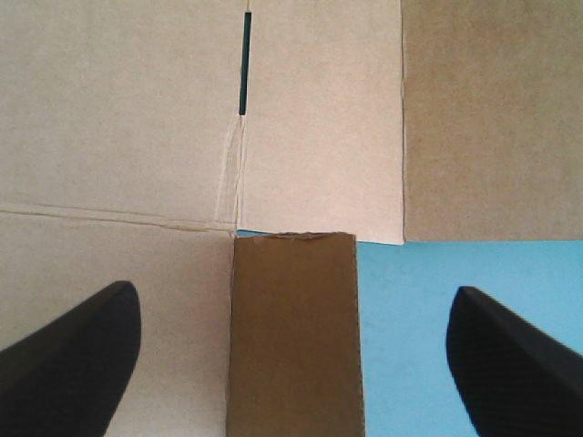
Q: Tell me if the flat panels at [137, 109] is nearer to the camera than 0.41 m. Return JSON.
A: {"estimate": true}
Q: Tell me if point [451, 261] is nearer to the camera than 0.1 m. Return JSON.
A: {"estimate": false}
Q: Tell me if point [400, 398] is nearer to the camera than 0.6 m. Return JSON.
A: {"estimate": true}
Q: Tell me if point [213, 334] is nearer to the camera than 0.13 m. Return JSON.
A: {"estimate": false}
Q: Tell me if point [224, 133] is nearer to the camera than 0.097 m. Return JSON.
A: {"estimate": false}
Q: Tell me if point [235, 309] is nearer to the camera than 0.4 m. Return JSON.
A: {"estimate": true}
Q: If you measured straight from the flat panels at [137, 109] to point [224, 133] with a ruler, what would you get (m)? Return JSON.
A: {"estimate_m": 0.043}
